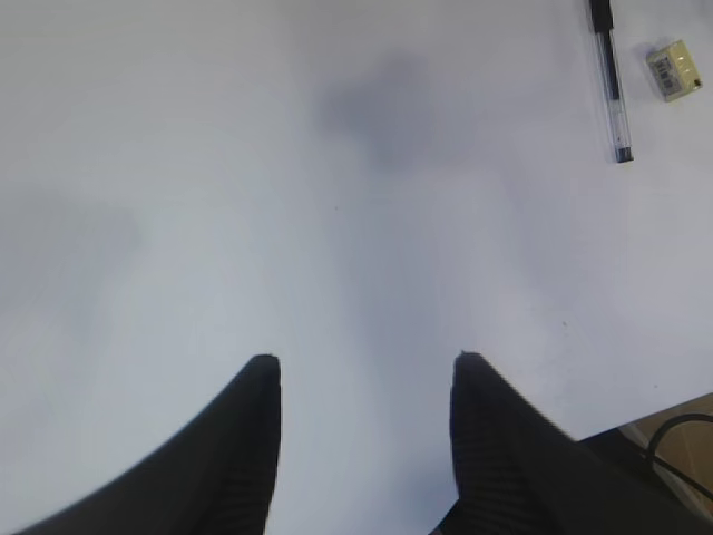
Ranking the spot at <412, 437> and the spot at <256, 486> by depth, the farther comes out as the spot at <412, 437>.
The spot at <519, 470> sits 7.7 centimeters from the camera.
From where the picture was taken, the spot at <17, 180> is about 30.8 centimeters away.
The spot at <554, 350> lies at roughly 33.9 centimeters from the camera.
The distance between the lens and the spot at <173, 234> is 31.7 centimeters.
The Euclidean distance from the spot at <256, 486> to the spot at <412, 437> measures 24.8 centimeters.
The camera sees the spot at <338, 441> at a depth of 32.5 centimeters.
